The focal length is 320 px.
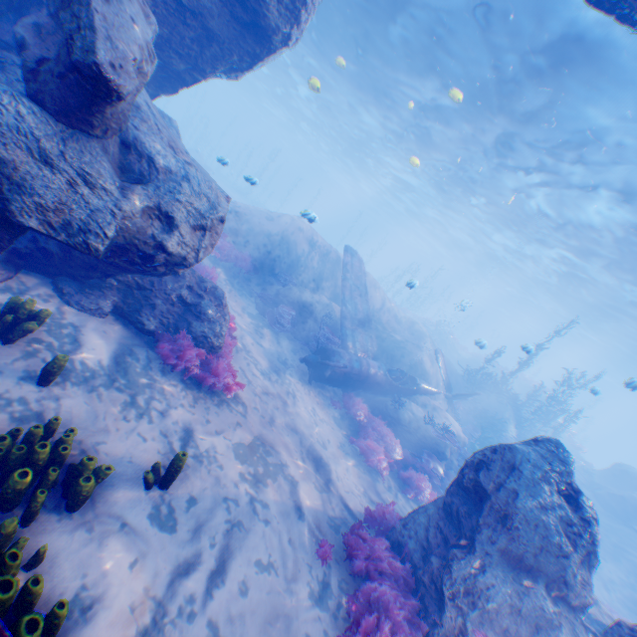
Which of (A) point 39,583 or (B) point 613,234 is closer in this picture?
(A) point 39,583

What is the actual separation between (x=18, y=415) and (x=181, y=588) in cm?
295

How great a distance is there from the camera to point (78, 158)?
4270 millimetres

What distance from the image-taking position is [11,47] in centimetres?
563

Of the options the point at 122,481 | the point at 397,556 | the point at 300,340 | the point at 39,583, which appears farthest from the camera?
the point at 300,340

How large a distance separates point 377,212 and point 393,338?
196 feet

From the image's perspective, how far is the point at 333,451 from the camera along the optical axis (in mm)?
9125

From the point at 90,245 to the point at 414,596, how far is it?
23.9ft

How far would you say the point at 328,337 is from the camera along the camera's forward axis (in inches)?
531

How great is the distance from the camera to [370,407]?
13.4 meters

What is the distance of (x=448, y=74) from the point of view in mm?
14648

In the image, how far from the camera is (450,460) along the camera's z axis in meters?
13.1

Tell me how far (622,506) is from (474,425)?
10.2m

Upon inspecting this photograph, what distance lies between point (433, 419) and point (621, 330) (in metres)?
29.3

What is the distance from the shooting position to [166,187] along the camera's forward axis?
5387 millimetres

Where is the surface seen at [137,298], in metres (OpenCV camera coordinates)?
(-3.75, -0.42, 6.61)

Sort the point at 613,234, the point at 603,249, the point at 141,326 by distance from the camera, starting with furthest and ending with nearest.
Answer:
the point at 603,249 → the point at 613,234 → the point at 141,326

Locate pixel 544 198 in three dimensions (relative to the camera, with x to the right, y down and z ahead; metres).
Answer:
(13.07, -6.93, 18.39)

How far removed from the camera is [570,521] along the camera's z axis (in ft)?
16.5

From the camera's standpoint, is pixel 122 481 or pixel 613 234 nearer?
pixel 122 481

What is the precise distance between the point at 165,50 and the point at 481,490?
11238 mm

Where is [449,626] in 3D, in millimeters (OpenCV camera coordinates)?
(1676, 3944, 4078)

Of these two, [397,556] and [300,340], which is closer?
[397,556]
